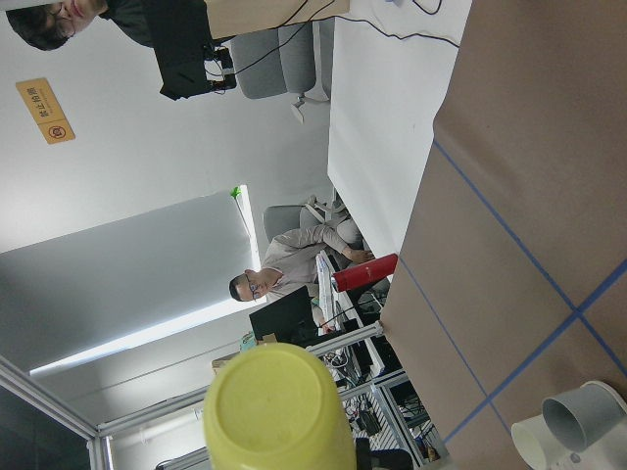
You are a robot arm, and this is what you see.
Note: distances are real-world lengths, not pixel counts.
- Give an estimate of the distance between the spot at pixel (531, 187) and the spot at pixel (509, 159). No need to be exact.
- Roughly 0.06 meters.
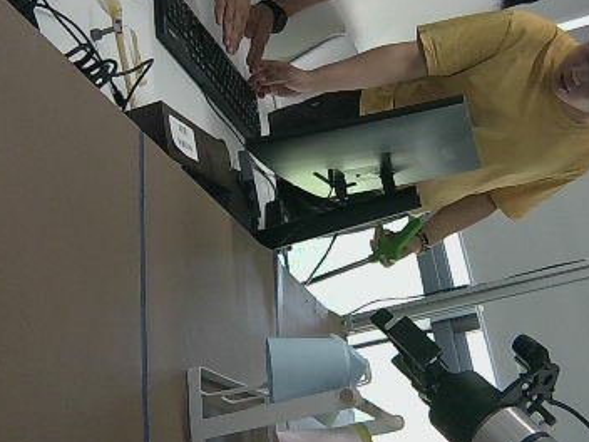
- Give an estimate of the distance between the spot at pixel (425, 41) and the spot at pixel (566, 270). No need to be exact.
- Roughly 0.54 meters.
